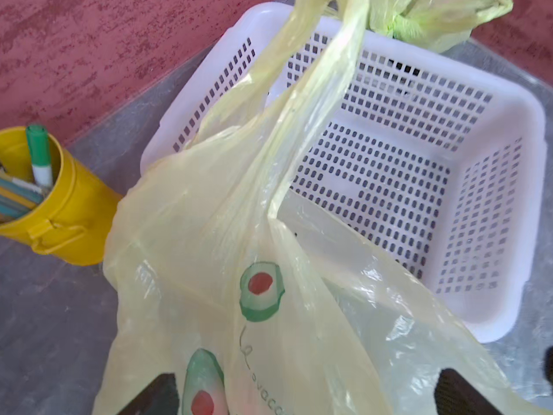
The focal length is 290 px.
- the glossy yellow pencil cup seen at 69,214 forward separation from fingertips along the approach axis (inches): 7.1
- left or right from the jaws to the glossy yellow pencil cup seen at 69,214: left
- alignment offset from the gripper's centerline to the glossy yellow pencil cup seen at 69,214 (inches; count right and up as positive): (-8.6, -1.1)
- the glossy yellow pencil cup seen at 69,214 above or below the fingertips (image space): above
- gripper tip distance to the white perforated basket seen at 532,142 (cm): 32.5
